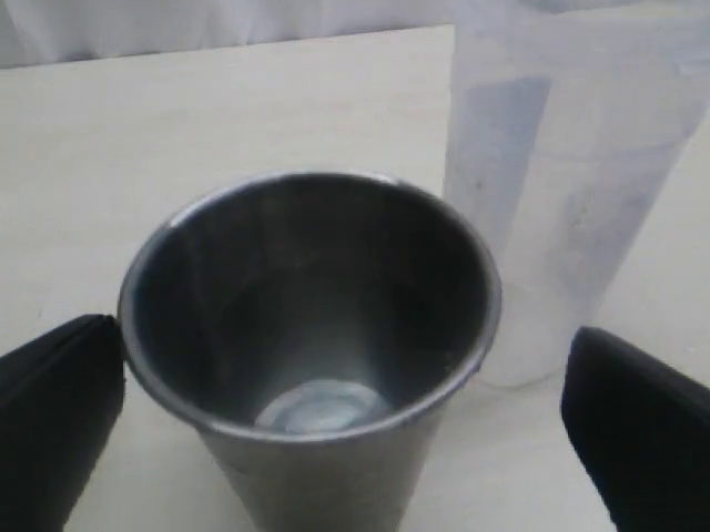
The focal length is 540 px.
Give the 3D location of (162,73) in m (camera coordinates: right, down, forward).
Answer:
(-0.171, -0.151, 0.495)

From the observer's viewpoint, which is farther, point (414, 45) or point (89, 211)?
point (414, 45)

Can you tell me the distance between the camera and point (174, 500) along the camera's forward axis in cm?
21.1

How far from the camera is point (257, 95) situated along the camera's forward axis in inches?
18.04

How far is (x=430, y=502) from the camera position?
20.8cm

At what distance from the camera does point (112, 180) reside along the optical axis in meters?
0.375

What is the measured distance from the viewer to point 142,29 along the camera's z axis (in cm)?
50.4

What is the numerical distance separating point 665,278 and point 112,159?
0.361 m

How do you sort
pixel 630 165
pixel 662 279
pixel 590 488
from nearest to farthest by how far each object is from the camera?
pixel 630 165 → pixel 590 488 → pixel 662 279

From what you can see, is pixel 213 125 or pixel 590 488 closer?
pixel 590 488

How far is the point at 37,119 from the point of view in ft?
1.446

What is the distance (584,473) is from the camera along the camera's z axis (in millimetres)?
215

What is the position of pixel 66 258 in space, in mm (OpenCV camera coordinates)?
(-165, 10, 316)

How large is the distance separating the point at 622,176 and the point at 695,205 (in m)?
0.227

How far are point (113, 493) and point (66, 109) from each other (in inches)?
13.63

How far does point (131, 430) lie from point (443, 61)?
401 mm

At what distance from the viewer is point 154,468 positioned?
221mm

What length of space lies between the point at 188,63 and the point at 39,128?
0.467ft

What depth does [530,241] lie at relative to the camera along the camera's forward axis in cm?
17.8

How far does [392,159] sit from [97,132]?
0.228 metres

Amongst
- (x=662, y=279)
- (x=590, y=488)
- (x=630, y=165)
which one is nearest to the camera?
(x=630, y=165)

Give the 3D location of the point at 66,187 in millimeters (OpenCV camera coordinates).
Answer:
(-192, -36, 369)

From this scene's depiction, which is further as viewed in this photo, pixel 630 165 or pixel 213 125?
pixel 213 125
